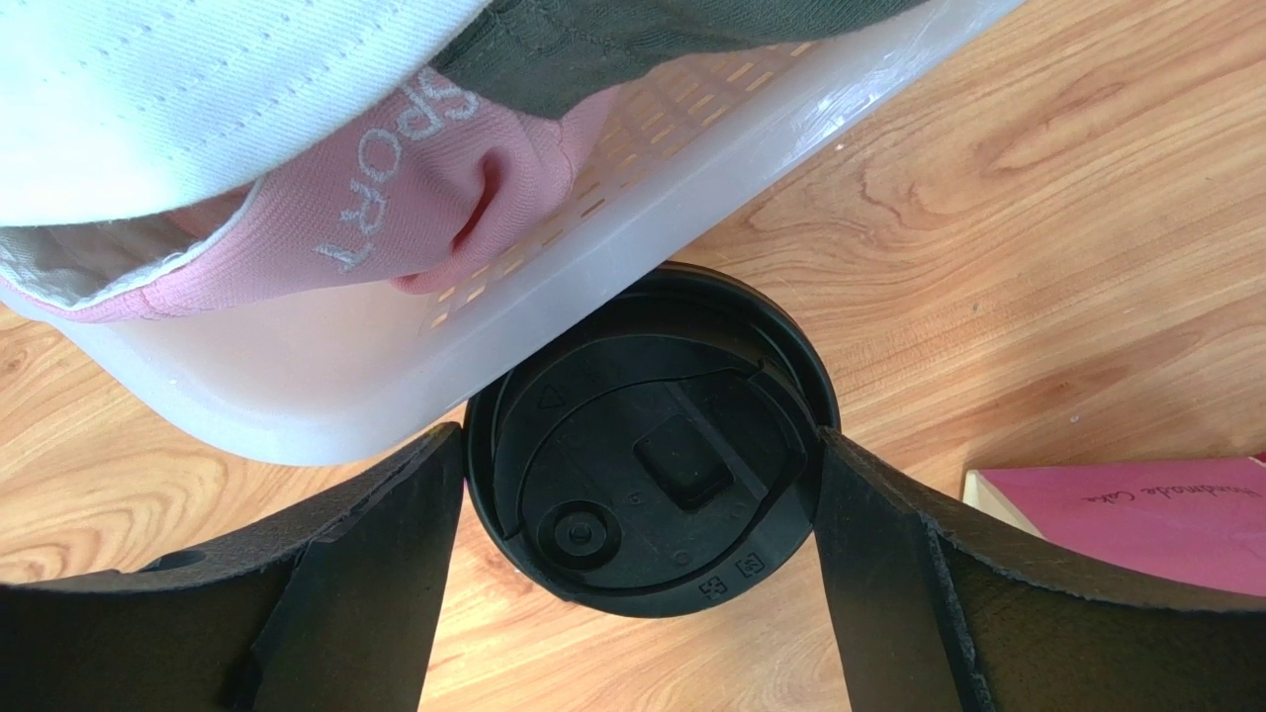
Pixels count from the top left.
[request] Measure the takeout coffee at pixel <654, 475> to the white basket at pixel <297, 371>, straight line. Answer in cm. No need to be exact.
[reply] About 8 centimetres, straight-line.
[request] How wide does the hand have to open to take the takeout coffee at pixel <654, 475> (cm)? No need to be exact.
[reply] Roughly 8 centimetres.
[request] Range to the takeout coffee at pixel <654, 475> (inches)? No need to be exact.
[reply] Looks like 5 inches.
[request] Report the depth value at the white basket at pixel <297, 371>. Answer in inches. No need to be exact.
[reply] Around 5 inches.
